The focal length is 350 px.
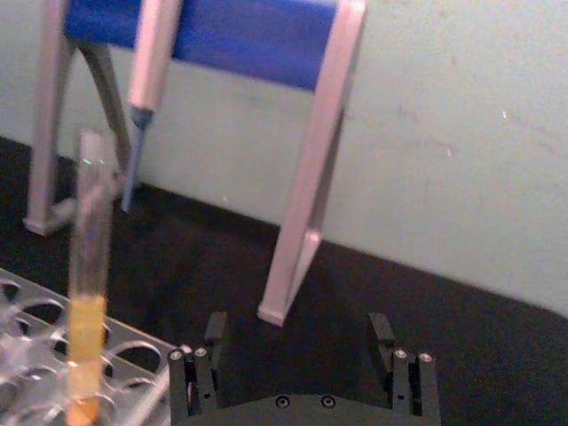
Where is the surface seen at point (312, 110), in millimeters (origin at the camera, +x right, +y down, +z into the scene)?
(25, -82, 279)

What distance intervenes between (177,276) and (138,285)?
40 millimetres

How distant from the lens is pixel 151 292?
341 mm

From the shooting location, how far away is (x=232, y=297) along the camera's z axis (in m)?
0.352

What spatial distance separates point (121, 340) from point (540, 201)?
0.429 metres

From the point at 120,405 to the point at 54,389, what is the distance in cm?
3.9

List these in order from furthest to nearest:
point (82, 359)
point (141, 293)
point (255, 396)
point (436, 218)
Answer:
1. point (436, 218)
2. point (141, 293)
3. point (255, 396)
4. point (82, 359)

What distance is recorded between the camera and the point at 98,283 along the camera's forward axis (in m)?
0.193

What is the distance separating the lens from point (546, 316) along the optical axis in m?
0.409

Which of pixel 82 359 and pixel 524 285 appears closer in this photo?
pixel 82 359

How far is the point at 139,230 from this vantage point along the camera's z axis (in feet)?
1.399

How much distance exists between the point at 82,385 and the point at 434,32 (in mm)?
411

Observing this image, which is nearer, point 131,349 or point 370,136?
point 131,349

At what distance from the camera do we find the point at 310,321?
13.45 inches

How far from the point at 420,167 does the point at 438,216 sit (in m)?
0.066

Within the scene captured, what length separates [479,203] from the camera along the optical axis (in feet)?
1.321

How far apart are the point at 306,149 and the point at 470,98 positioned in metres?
0.204

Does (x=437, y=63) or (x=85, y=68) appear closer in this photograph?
(x=437, y=63)

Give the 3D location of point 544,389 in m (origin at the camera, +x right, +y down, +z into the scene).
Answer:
(0.240, 0.161, 0.317)

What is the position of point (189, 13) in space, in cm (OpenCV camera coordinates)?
(-7.9, -17.2, 29.8)

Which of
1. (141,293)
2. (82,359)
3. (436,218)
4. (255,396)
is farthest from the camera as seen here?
(436,218)

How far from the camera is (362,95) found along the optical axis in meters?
0.393

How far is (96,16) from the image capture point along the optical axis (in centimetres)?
32.6
